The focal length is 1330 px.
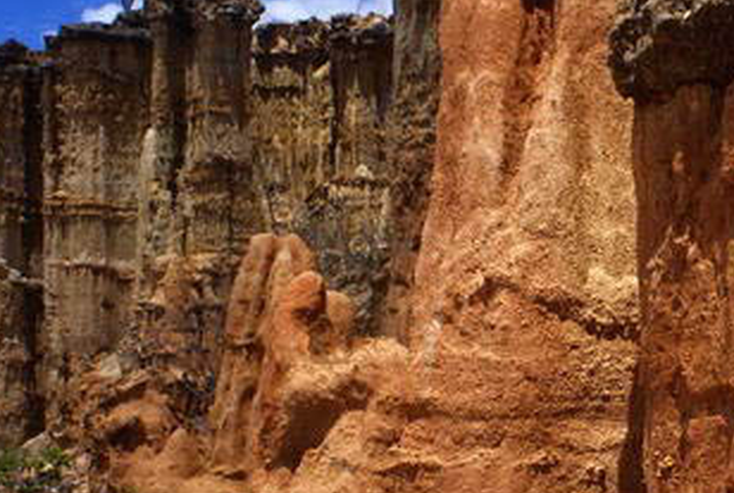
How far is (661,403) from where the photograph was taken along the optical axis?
541 cm

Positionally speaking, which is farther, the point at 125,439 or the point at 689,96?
the point at 125,439

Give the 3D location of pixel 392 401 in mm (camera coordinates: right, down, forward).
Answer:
(142, 869, 7519)

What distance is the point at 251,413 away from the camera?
1194 centimetres

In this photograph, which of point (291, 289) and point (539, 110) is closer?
point (539, 110)

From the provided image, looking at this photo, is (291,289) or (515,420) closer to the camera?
(515,420)

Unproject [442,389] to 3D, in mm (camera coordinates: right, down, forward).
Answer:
(355, 677, 6318)

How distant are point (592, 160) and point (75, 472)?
10921 millimetres

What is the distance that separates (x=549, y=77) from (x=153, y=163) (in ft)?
76.5

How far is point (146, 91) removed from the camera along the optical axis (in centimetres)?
3316

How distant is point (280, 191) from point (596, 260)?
24877mm

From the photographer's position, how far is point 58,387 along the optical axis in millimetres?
31489

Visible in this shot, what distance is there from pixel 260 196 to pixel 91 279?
18.8 ft

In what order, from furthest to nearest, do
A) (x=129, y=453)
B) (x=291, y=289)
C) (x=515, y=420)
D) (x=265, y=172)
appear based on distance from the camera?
(x=265, y=172) → (x=129, y=453) → (x=291, y=289) → (x=515, y=420)

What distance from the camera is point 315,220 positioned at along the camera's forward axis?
93.4 ft

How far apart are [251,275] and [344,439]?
342cm

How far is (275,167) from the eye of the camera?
31103 millimetres

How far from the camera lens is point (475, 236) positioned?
6.55 m

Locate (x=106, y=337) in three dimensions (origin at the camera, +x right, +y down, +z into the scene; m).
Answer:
(-5.98, 2.13, 32.30)

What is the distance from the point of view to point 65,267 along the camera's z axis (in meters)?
33.1

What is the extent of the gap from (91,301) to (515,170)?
2702cm

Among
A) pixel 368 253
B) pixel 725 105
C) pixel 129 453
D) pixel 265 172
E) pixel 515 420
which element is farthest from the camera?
pixel 265 172

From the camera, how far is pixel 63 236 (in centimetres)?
3345
